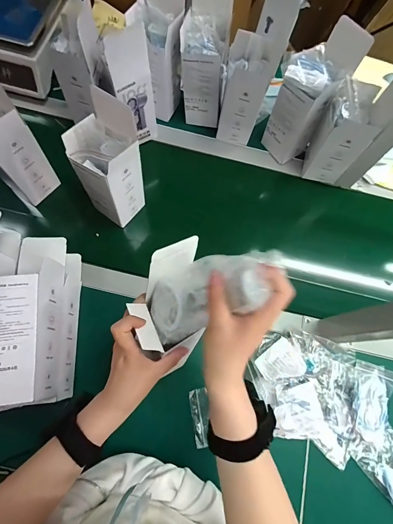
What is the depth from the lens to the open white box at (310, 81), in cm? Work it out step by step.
Edge pixels: (353, 20), (267, 151)
Real size across the view: about 29.6 cm
Size in pixels = sqrt((353 - 267)^2 + (151 - 20)^2) = 157 px
Focal length: about 300 px
Distance from the camera = focal length * real size / size in pixels = 300 * 29.6 / 157 = 56.6 cm
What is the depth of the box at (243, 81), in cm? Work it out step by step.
Edge pixels: (254, 33), (237, 144)
Real size across the view: about 21.9 cm
Size in pixels = sqrt((254 - 237)^2 + (144 - 33)^2) = 112 px
Distance from the camera = focal length * real size / size in pixels = 300 * 21.9 / 112 = 58.7 cm
